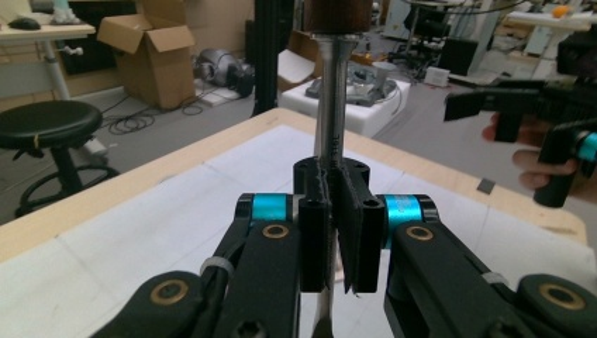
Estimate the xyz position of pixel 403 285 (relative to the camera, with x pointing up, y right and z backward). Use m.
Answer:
(-0.026, 0.024, -0.069)

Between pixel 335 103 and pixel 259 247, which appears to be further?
pixel 335 103

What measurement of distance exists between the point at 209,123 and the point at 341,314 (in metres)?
1.909

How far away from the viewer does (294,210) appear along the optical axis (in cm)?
8.1

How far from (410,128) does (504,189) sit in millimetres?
1782

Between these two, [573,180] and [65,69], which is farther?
[65,69]

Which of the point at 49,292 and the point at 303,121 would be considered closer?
the point at 49,292

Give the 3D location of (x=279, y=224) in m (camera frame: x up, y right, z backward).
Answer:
(-0.013, -0.004, -0.071)

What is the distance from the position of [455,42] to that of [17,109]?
350.3 centimetres

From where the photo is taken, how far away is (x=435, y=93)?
290.8 cm

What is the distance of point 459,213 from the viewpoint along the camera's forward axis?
16.62 inches

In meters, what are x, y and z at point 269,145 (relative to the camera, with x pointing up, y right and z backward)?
(0.041, -0.051, -0.539)

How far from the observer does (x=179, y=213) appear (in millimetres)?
381

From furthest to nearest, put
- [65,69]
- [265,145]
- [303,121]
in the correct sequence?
1. [65,69]
2. [303,121]
3. [265,145]

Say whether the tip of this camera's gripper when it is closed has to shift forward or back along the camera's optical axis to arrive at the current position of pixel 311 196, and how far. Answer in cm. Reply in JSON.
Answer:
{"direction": "back", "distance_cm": 3.4}

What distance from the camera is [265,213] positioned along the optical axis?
3.18 inches

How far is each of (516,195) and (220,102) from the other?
82.39 inches

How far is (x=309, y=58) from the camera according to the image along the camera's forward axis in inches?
106.56

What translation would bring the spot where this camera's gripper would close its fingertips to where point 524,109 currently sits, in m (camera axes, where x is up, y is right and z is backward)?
(0.059, 0.186, -0.149)

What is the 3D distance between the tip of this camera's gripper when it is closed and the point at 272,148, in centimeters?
42.6

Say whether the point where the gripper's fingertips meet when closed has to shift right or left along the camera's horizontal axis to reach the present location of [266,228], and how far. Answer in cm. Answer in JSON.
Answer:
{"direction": "left", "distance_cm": 1.7}

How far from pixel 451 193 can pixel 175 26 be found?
213.5 cm

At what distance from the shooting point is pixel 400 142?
2008 millimetres

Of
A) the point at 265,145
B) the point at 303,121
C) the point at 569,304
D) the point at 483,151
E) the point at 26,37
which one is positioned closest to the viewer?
the point at 569,304

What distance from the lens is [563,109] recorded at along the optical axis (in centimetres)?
24.5

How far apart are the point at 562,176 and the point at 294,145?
372 mm

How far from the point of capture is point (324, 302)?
103mm
